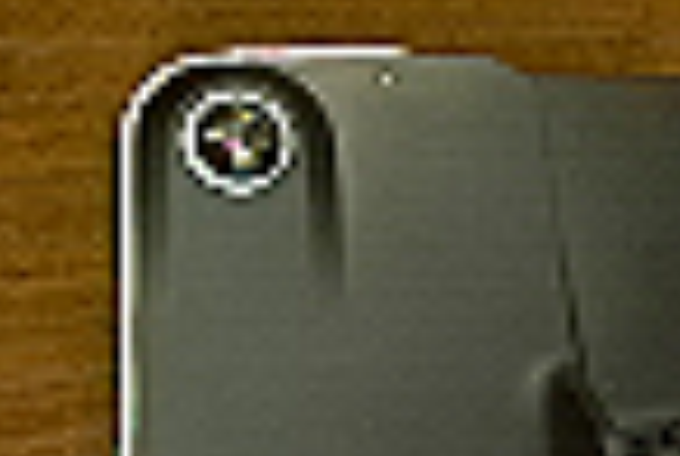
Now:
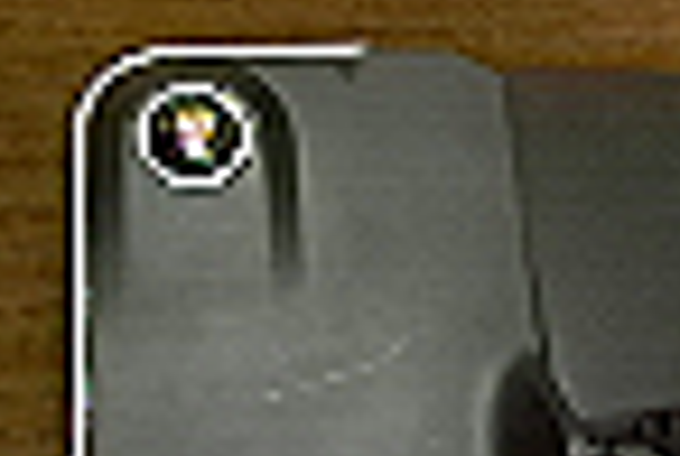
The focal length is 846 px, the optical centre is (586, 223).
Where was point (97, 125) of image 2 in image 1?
[144, 132]
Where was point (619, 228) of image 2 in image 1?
[651, 233]
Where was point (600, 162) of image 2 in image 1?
[632, 168]
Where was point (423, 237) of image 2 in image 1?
[461, 241]
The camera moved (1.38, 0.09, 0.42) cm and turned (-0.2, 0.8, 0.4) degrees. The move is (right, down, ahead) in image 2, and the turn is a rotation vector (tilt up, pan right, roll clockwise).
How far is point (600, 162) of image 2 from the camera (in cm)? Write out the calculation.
Match in image 1: (632, 168)
Lens distortion: small
With the camera's turn undone = (632, 168) rotated by (0.2, -0.8, -0.4) degrees = (620, 165)
Disparity in x = 620 - 600 = 20 px
Pixels from centre = 620 - 586 = 34 px
Depth = (focal length × move right - pixels from centre × move ahead) / disparity = (846 × 1.38 - 34 × 0.42) / 20 = (1167.48 - 14.28) / 20 = 1153.2 / 20 = 57.7 cm
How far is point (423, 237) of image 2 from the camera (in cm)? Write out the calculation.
Match in image 1: (461, 241)
Lens distortion: small
With the camera's turn undone = (461, 241) rotated by (0.2, -0.8, -0.4) degrees = (449, 239)
Disparity in x = 449 - 423 = 26 px
Pixels from centre = 449 - 586 = -137 px
Depth = (focal length × move right - pixels from centre × move ahead) / disparity = (846 × 1.38 - (-137) × 0.42) / 26 = (1167.48 - (-57.54)) / 26 = 1225.02 / 26 = 47.1 cm
